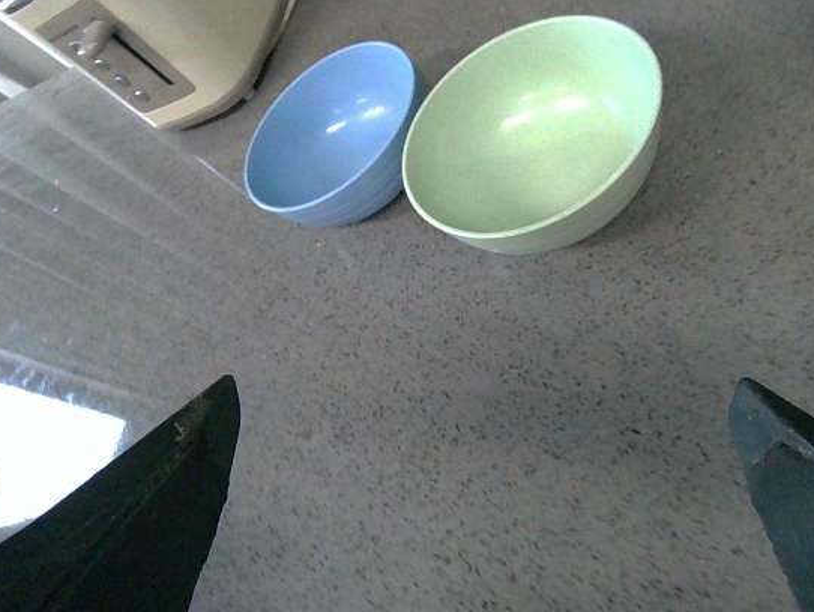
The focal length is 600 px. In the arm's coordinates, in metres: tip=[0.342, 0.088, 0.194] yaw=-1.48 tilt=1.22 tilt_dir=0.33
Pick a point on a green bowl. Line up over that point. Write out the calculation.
Green bowl: pixel (530, 145)
Where the gripper would land: (697, 550)
Offset right in the picture ≈ -0.036 m
Offset up in the picture ≈ 0.218 m
Picture right, in the arm's axes = (cos(yaw), sin(yaw)) = (cos(-1.48), sin(-1.48)) = (0.091, -0.996)
Picture up, in the arm's axes = (-sin(yaw), cos(yaw)) = (0.996, 0.091)
Move = offset right * picture right + offset up * picture up = -0.036 * (0.091, -0.996) + 0.218 * (0.996, 0.091) = (0.214, 0.056) m
Goal = tip + move = (0.342, 0.088) + (0.214, 0.056) = (0.556, 0.144) m
Length of the move = sqrt(0.214^2 + 0.056^2) = 0.221 m
Already lined up (within 0.02 m)? 0.221 >= 0.02, so no
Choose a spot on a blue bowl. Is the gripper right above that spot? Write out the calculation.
Blue bowl: pixel (323, 161)
Where the gripper would land: (697, 550)
Offset right in the picture ≈ -0.187 m
Offset up in the picture ≈ 0.269 m
Picture right, in the arm's axes = (cos(yaw), sin(yaw)) = (cos(-1.48), sin(-1.48)) = (0.091, -0.996)
Picture up, in the arm's axes = (-sin(yaw), cos(yaw)) = (0.996, 0.091)
Move = offset right * picture right + offset up * picture up = -0.187 * (0.091, -0.996) + 0.269 * (0.996, 0.091) = (0.251, 0.211) m
Goal = tip + move = (0.342, 0.088) + (0.251, 0.211) = (0.593, 0.299) m
Length of the move = sqrt(0.251^2 + 0.211^2) = 0.328 m
Lined up (within 0.02 m)? 0.328 >= 0.02, so no
